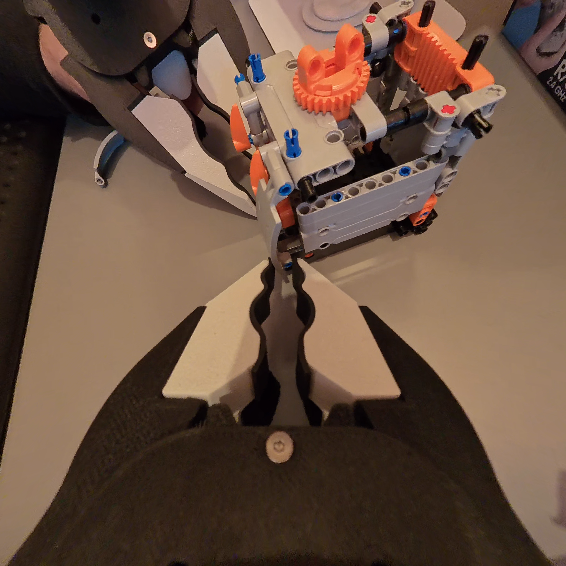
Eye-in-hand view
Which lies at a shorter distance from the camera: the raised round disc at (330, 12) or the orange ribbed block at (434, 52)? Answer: the orange ribbed block
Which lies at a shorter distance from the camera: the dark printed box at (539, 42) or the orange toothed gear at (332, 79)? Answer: the orange toothed gear
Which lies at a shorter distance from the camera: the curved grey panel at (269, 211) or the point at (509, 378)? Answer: the curved grey panel at (269, 211)
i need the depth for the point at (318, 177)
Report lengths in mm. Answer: 90 millimetres
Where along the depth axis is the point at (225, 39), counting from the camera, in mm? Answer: 134 millimetres
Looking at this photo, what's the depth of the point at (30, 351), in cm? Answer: 20 centimetres
